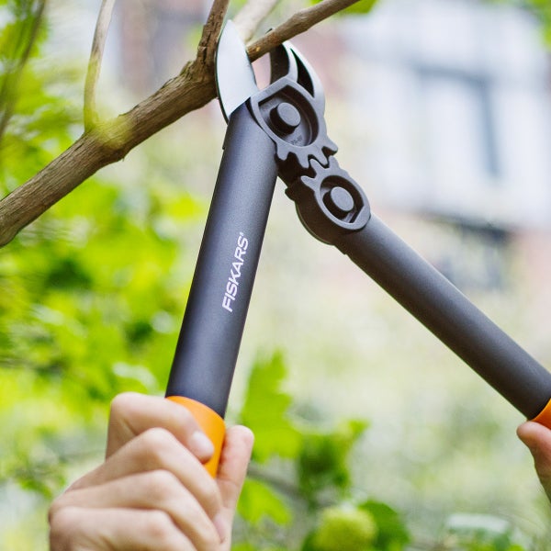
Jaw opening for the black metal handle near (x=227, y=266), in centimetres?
Close to 3.4 centimetres.
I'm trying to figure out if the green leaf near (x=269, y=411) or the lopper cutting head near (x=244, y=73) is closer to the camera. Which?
the lopper cutting head
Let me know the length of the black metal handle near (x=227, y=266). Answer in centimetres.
It measures roughly 18.0 centimetres.
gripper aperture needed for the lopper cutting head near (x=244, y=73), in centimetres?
Probably around 7.0 centimetres.
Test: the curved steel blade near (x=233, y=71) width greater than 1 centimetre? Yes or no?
Yes.
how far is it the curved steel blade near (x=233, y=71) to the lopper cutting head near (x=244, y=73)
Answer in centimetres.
Roughly 0.9 centimetres.
